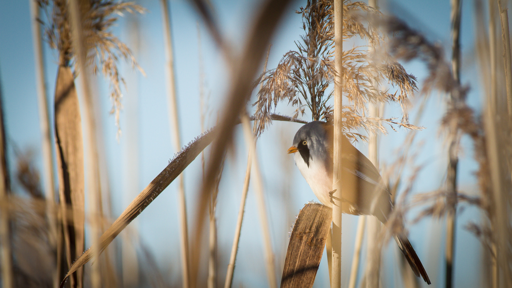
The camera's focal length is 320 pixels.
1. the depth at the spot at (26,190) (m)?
0.256
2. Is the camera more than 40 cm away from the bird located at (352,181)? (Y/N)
N
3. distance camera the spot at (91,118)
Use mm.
137
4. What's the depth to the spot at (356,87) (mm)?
184
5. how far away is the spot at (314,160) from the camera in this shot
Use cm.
22.8
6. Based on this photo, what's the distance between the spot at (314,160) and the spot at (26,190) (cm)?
22.6
